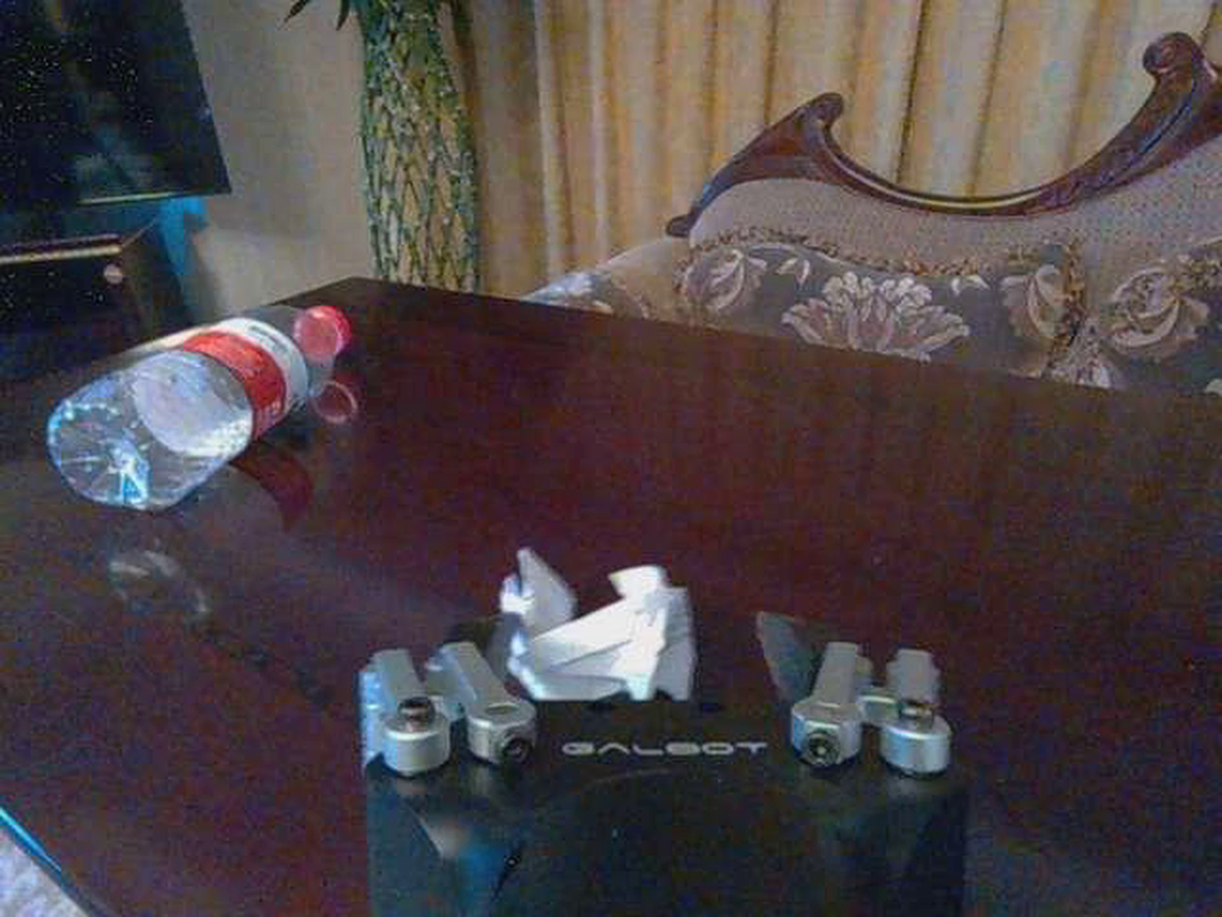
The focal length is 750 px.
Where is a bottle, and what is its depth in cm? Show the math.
Position in the image: (138, 438)
Edge pixels: (171, 348), (239, 450)
Apparent span = √((239 - 171)² + (450 - 348)²) = 123 px
True span ≈ 5.5 cm
Distance from the camera = focal length × true span / apparent span = 750 × 5.5 / 123 = 33.5 cm
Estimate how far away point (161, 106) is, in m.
1.933
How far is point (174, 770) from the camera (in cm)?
22.5
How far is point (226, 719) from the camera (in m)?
0.242
